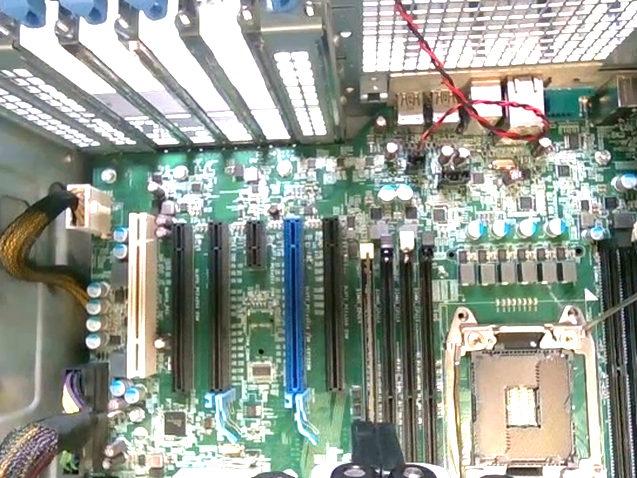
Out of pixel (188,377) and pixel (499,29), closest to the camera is pixel (499,29).
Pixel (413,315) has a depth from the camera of 0.239 metres.
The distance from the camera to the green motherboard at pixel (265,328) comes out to 0.250 metres.
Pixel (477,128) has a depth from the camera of 0.240 metres.
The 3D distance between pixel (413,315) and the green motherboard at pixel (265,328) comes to 0.079 metres.
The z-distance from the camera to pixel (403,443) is 0.231 metres.
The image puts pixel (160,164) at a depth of 0.267 metres.
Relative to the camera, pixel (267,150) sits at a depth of 0.263 metres.
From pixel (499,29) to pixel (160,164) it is 0.187 metres.
